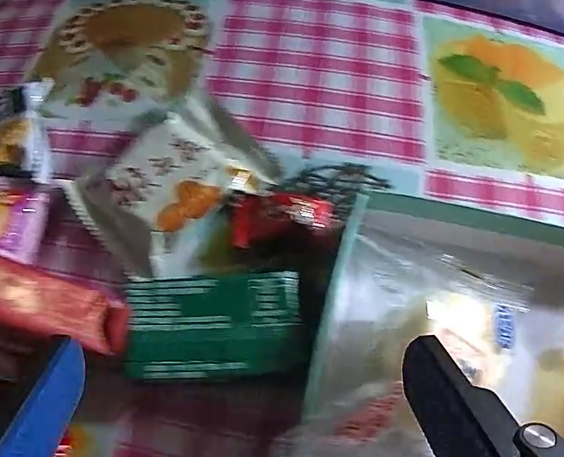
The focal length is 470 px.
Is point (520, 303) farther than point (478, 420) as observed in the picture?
Yes

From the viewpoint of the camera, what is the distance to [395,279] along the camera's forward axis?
0.591ft

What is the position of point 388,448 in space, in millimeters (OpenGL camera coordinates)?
(36, -72, -138)

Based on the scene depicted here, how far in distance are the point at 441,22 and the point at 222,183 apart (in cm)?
19.2

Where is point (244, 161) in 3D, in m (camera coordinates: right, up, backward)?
(-0.017, 0.032, -0.219)

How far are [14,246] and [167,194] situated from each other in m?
0.074

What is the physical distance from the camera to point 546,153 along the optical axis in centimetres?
23.9

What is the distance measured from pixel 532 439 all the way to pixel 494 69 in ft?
0.831

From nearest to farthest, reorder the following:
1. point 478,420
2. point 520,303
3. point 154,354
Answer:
point 478,420 < point 154,354 < point 520,303

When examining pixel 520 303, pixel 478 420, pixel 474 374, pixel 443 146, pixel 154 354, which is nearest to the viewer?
pixel 478 420

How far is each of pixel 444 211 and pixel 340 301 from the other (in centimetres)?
6.1

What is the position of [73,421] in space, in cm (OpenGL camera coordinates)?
(-9.1, -8.7, -18.1)

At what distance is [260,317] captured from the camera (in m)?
0.178

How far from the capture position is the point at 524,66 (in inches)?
10.50

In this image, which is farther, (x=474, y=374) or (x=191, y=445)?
(x=191, y=445)

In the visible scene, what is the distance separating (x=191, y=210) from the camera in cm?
20.3

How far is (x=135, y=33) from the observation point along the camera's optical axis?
27.2 cm

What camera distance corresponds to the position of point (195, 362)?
17.1 cm

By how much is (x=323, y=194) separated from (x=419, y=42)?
12.9cm

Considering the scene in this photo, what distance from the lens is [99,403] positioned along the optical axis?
18.5 cm

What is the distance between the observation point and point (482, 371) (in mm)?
154

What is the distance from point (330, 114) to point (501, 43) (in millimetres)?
142

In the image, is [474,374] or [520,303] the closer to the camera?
[474,374]
